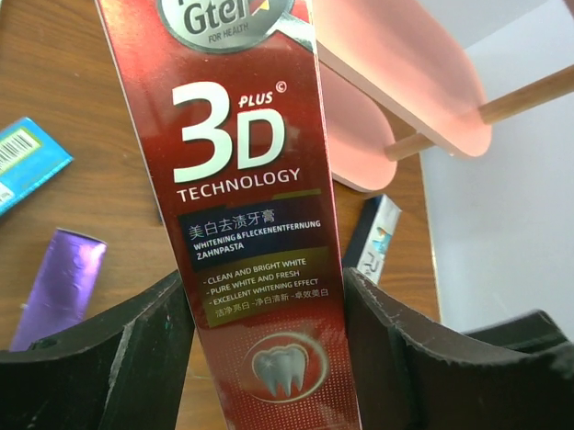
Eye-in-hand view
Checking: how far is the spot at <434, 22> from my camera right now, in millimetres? The spot at <434, 22> sits about 467mm away.
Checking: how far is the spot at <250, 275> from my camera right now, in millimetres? The spot at <250, 275> sits about 121mm away.
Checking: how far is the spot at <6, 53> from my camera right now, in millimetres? The spot at <6, 53> sits about 339mm away.
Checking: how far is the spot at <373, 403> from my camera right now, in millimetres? The spot at <373, 403> sits about 100mm away.
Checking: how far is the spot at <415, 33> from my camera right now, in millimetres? The spot at <415, 33> sits about 426mm away.
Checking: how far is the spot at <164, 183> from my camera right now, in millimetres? The spot at <164, 183> sits about 110mm away.
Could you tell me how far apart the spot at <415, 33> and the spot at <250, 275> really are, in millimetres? Straight line: 421mm.
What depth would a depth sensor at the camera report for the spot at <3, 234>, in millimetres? That's 307mm.
